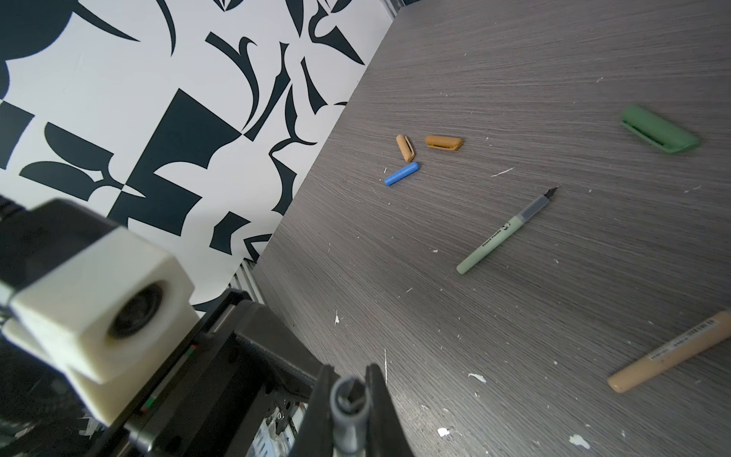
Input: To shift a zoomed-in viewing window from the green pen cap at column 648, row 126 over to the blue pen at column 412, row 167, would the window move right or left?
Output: left
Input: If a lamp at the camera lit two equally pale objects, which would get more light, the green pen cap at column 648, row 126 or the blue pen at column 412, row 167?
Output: the green pen cap
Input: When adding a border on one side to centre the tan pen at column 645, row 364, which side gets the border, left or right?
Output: right
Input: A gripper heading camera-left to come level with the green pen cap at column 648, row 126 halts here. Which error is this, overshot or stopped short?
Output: overshot
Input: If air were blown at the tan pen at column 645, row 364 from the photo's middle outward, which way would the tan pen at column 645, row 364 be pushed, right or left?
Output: right
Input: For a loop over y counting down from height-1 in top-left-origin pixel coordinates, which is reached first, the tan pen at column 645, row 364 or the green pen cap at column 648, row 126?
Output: the tan pen
